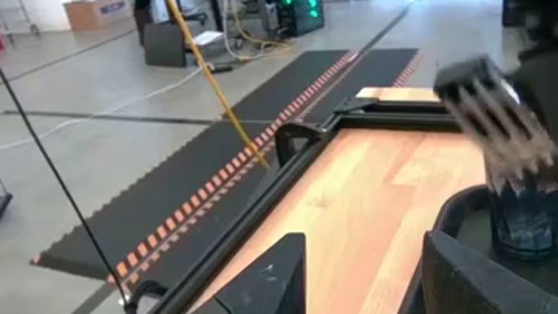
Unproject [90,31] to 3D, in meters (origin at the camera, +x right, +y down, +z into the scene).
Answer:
(-2.334, -1.554, 6.487)

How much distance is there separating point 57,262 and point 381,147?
1955 mm

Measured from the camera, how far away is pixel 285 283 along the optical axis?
0.079 meters

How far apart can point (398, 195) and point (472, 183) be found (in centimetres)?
9.2

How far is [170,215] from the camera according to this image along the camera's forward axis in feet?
7.980

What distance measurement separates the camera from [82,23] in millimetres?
6266

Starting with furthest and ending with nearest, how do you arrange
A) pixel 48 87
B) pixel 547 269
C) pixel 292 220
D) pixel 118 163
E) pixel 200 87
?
pixel 48 87, pixel 200 87, pixel 118 163, pixel 292 220, pixel 547 269

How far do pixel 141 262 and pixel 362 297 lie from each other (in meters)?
1.823

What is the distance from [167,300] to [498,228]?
32.3 cm

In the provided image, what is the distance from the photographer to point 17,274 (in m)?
2.224

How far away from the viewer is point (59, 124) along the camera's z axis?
3.957 meters

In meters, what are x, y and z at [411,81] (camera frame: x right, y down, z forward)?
(0.927, -0.524, 3.430)

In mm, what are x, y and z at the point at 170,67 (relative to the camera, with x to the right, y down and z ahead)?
(-1027, -857, 4945)

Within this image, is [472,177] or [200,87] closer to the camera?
[472,177]

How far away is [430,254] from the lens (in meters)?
0.095

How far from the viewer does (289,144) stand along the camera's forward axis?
2.448ft

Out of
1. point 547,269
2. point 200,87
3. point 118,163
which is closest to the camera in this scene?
point 547,269

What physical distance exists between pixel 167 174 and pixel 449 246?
284.2 cm

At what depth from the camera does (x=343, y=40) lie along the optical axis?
4.645 meters

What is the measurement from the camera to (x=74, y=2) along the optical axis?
614.7 centimetres

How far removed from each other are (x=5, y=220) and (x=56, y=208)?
25.9cm

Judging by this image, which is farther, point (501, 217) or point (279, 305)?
point (501, 217)
